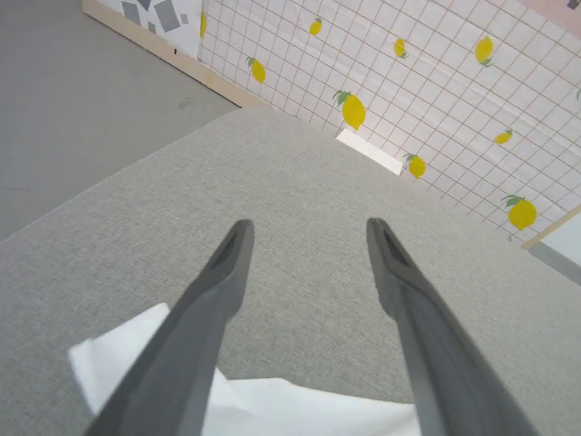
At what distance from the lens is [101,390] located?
170mm

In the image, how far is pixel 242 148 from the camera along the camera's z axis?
1.187 feet

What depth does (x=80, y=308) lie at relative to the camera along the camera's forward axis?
201 mm

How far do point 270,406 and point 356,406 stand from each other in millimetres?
59

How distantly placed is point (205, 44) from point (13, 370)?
104.4cm

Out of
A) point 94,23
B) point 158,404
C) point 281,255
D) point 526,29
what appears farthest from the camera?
point 94,23

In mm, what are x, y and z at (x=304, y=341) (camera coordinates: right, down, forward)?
(10, 91, 223)

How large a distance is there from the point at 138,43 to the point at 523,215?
145.0cm

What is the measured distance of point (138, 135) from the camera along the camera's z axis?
831 millimetres

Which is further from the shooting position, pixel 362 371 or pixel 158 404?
pixel 362 371

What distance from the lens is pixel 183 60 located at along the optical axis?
3.412 feet

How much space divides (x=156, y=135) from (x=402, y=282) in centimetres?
91.8

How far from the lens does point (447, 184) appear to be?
2.912 ft

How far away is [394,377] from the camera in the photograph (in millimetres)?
222

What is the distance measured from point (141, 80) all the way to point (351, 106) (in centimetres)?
70.4

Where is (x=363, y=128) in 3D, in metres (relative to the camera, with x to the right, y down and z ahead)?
(0.226, -0.278, 0.902)

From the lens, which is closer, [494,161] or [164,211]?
[164,211]

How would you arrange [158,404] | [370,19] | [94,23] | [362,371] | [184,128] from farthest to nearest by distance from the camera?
[94,23]
[184,128]
[370,19]
[362,371]
[158,404]

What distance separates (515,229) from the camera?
0.87 metres

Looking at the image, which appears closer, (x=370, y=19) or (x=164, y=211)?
(x=164, y=211)

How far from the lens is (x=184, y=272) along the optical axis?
233mm

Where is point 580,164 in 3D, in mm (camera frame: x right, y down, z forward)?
(738, -136, 698)

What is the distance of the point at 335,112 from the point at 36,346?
2.911ft
